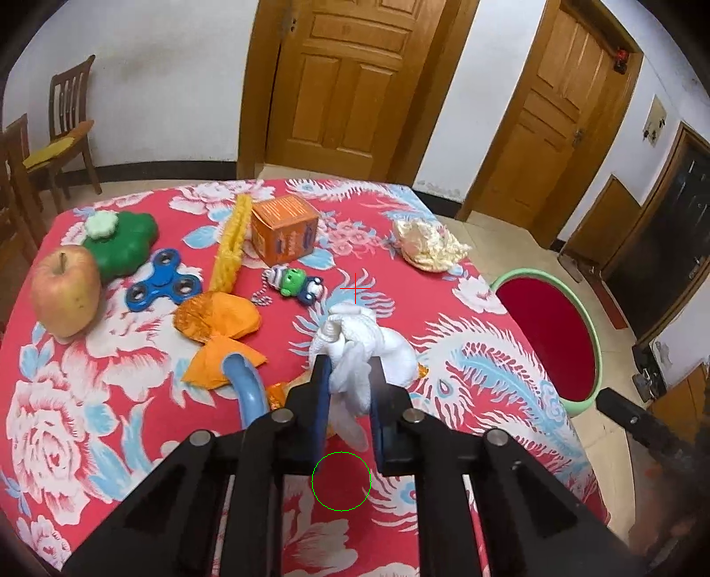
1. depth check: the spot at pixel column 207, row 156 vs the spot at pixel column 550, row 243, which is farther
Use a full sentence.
Given the spot at pixel column 207, row 156 and the spot at pixel column 550, row 243, the farther one from the lens is the spot at pixel column 550, row 243.
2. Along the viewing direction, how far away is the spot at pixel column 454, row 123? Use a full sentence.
The distance from the camera to the spot at pixel column 454, row 123 is 114 cm.
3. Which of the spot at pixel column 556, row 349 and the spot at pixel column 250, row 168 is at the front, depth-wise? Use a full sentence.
Of the two, the spot at pixel column 556, row 349 and the spot at pixel column 250, row 168, the one nearest the camera is the spot at pixel column 556, row 349.
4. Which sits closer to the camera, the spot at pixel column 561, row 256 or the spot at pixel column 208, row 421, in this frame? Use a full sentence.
The nearer to the camera, of the spot at pixel column 561, row 256 and the spot at pixel column 208, row 421, is the spot at pixel column 208, row 421.
